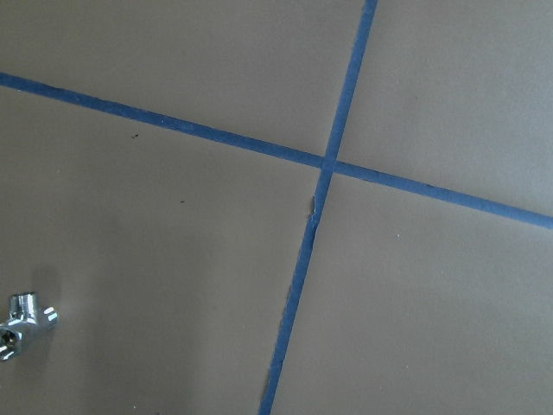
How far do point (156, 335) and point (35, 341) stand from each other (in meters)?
0.098

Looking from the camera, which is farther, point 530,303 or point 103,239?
point 530,303

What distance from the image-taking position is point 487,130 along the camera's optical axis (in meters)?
0.341

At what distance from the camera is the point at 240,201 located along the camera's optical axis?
331 millimetres

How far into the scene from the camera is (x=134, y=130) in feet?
1.065

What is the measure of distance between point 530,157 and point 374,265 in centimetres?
16.4

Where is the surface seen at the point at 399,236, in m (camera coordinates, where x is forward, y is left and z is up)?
(0.339, -0.104, -0.026)

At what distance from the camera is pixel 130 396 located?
33.1 centimetres

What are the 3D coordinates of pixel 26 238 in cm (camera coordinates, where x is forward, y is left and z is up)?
(32.3, 20.3, -2.6)

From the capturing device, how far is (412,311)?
0.342 meters

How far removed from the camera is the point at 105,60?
12.67 inches

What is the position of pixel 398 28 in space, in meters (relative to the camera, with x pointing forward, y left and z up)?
(0.334, -0.101, 0.148)

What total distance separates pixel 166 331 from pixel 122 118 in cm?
17.9

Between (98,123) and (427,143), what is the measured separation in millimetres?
272

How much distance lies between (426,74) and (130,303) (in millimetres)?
312

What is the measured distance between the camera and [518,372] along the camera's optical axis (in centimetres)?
34.9

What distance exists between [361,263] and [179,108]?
19.9 centimetres

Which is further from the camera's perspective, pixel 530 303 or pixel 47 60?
pixel 530 303

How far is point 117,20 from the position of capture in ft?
1.054

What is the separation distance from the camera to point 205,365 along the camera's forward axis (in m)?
0.334
